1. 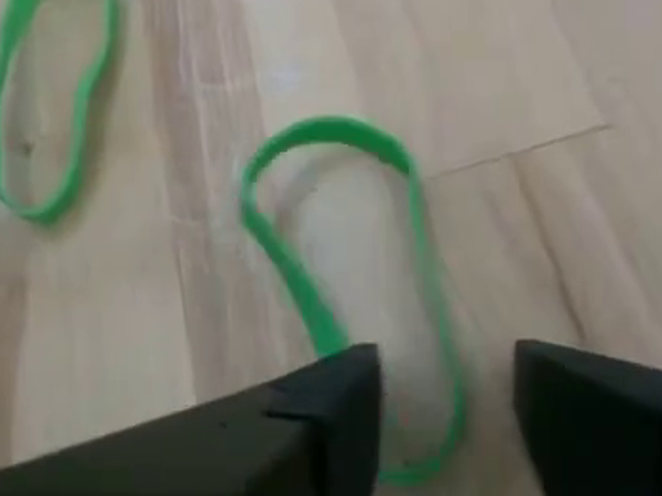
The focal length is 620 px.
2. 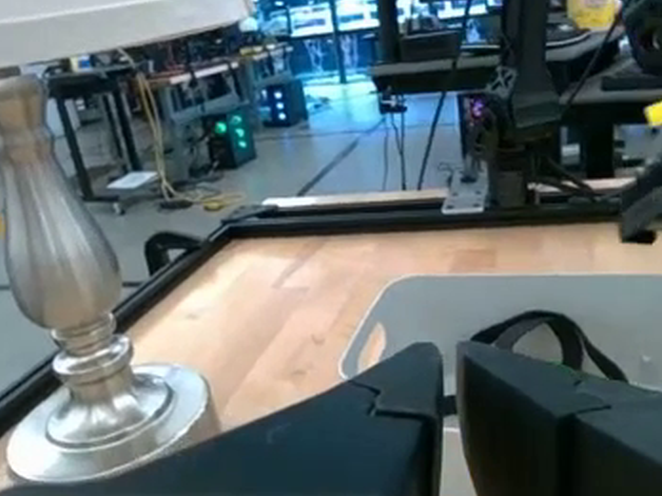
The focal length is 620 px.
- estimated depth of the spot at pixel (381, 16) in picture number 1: 5.3 in
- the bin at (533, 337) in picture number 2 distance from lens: 15.6 in
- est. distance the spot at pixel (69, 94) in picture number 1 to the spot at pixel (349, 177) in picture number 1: 2.8 in
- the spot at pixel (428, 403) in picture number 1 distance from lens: 4.1 in
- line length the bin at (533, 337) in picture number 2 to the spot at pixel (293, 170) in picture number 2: 142.6 in
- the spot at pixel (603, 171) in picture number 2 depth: 47.3 in
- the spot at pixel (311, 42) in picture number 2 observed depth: 178.2 in
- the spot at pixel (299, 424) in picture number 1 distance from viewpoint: 2.4 in
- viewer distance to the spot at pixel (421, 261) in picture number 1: 4.4 in
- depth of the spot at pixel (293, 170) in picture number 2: 155.8 in
